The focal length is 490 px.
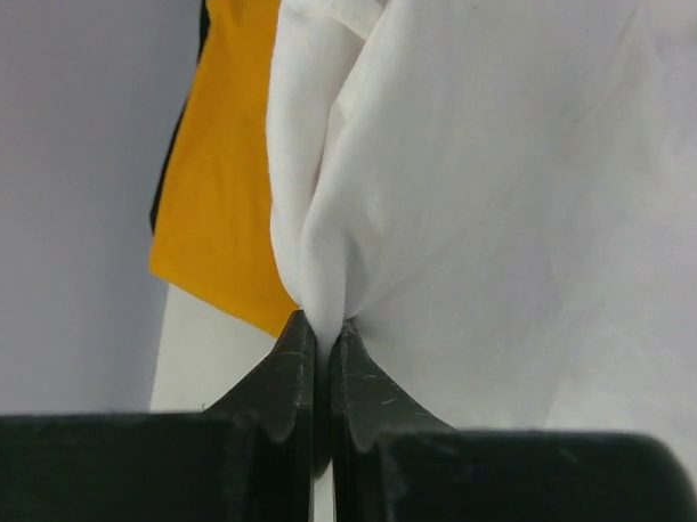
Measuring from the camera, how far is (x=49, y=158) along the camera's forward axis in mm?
400

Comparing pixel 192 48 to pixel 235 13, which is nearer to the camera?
pixel 235 13

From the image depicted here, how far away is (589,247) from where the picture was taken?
0.751 feet

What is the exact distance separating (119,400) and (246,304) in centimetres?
29.1

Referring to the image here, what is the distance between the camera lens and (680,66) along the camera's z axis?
216 millimetres

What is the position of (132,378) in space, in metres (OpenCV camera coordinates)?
(-0.232, 0.127, 0.516)

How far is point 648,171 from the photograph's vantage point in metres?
0.222

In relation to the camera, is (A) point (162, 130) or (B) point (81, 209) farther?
(A) point (162, 130)

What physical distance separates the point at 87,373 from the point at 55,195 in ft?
0.595

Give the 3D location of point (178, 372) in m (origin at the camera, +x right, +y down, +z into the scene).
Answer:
(-0.158, 0.104, 0.449)

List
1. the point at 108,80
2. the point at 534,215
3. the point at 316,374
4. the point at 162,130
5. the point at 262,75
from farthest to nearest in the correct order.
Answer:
the point at 162,130 > the point at 108,80 > the point at 262,75 > the point at 534,215 > the point at 316,374

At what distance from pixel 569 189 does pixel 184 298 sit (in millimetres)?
341

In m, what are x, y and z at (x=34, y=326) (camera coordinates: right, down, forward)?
(-0.281, 0.059, 0.425)

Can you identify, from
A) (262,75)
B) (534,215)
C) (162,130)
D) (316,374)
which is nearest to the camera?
(316,374)

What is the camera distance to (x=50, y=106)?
1.285ft

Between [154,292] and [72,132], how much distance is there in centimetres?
17.2

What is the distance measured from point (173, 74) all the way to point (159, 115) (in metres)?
0.043

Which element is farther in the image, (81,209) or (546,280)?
(81,209)

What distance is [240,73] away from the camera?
34.0 cm

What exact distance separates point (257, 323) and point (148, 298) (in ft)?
0.792

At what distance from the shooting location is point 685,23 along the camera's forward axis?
227mm

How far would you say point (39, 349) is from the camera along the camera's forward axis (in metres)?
0.432

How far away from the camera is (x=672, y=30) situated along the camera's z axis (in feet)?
0.742
